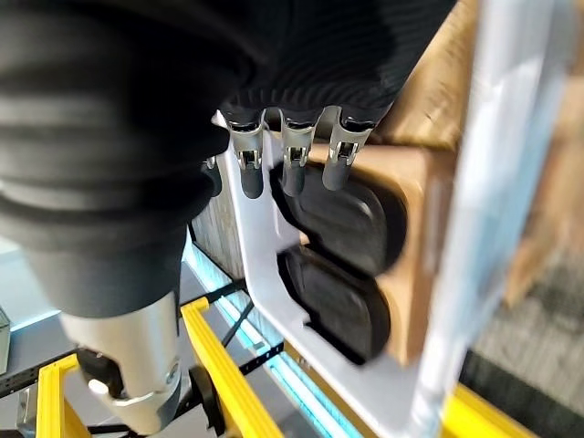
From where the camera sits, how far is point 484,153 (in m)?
0.181

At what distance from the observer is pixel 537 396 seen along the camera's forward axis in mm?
575

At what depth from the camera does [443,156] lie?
27.4cm

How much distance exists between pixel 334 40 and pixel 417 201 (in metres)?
0.273

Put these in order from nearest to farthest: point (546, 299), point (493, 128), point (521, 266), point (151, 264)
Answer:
point (151, 264), point (493, 128), point (521, 266), point (546, 299)

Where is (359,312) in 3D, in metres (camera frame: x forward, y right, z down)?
(0.405, 0.114, 0.110)

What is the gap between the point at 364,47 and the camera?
6.6cm

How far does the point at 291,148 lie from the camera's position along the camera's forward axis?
152 mm

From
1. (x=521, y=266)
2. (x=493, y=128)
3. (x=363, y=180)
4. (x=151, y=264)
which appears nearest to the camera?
(x=151, y=264)

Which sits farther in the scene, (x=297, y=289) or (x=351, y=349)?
(x=297, y=289)

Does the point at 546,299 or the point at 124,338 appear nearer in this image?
the point at 124,338

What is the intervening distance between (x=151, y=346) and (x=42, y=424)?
0.863m

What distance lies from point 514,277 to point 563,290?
0.543 feet

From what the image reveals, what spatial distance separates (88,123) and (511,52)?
0.686ft

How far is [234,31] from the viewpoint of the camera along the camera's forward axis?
0.163ft

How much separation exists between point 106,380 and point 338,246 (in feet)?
1.232

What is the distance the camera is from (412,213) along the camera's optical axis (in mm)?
308

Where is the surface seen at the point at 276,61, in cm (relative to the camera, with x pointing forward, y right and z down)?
(6.3, 0.0, -3.8)

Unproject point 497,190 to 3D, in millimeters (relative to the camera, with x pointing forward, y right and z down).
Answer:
(190, 145, -29)

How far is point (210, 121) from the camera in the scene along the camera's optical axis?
60 mm

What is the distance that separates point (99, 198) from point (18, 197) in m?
0.013

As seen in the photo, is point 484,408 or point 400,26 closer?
point 400,26

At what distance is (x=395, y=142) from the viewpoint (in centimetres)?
30.2
